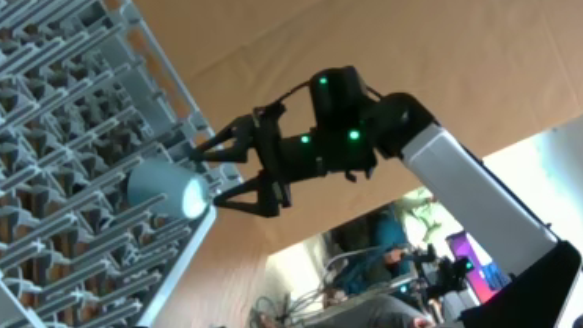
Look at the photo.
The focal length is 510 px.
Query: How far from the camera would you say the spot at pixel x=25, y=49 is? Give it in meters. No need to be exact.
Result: I'd estimate 0.53 meters.
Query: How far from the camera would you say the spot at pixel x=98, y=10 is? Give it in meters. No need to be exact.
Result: I'd estimate 0.74 meters.
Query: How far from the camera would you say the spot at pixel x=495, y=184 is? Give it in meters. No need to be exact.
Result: I'd estimate 0.51 meters.
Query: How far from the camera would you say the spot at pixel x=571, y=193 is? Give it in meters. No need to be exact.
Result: I'd estimate 3.56 meters.
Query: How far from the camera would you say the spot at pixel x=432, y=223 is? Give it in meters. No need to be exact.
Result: I'd estimate 2.97 meters.
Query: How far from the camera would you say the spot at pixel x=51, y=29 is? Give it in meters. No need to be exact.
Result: I'd estimate 0.68 meters.
